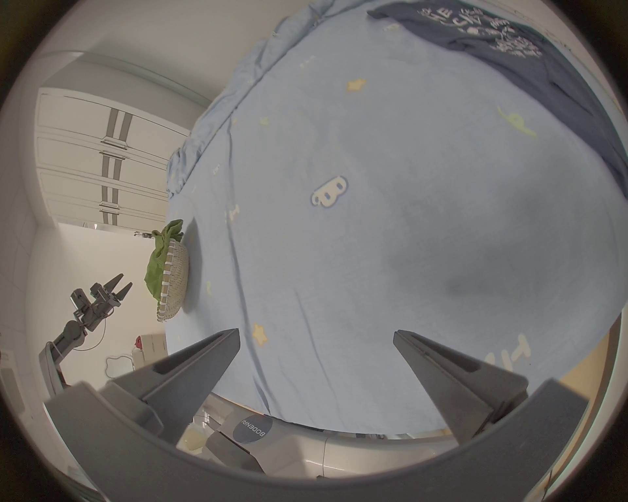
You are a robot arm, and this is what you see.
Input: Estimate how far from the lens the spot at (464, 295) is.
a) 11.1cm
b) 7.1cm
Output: a
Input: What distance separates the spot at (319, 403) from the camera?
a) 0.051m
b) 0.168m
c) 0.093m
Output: b
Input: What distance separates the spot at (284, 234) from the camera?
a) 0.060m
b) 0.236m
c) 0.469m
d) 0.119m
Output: b
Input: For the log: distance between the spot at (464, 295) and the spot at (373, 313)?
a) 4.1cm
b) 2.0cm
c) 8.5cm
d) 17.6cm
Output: c
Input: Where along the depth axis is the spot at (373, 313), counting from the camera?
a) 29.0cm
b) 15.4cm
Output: b
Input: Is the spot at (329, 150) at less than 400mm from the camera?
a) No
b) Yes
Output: b
